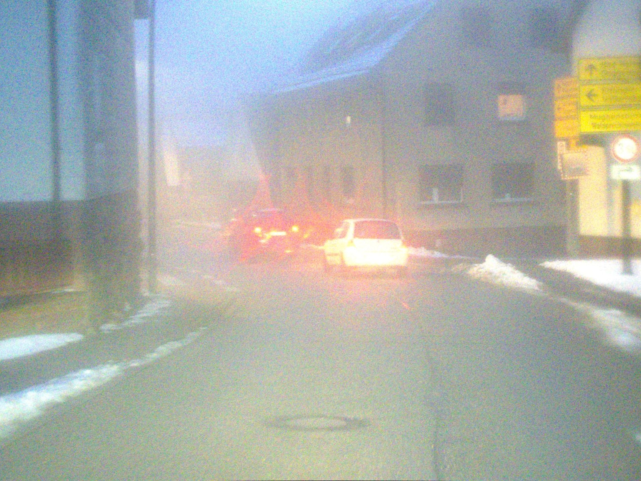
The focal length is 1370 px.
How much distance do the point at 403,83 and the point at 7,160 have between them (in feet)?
115

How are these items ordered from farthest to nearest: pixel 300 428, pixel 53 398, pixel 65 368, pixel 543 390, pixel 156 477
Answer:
1. pixel 65 368
2. pixel 543 390
3. pixel 53 398
4. pixel 300 428
5. pixel 156 477

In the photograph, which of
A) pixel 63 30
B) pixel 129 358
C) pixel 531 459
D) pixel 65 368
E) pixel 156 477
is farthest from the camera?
pixel 63 30

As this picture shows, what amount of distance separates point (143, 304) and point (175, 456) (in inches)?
482

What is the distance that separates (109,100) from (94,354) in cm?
494

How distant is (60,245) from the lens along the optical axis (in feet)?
50.3

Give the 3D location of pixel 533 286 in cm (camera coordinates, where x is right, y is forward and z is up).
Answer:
(435, 2799, -94)

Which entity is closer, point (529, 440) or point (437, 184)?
point (529, 440)

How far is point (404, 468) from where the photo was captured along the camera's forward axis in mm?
8290

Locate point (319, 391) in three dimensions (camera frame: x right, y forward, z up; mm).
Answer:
(-8, 11817, -1294)

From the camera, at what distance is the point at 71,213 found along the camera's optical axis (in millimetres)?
15448

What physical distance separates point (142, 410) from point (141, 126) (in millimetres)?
12858

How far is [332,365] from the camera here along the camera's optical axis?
13774 millimetres

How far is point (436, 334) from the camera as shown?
57.3 ft

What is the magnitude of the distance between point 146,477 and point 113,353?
6113mm

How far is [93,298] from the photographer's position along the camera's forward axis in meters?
15.5

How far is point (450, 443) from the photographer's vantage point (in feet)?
30.5

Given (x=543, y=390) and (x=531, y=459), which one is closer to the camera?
(x=531, y=459)

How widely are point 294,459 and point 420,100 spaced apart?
4171 cm

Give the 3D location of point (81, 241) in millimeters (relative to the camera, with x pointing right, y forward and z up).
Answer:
(-2673, 15408, -11)

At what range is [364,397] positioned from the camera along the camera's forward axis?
1160cm

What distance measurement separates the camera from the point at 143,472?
8078 millimetres
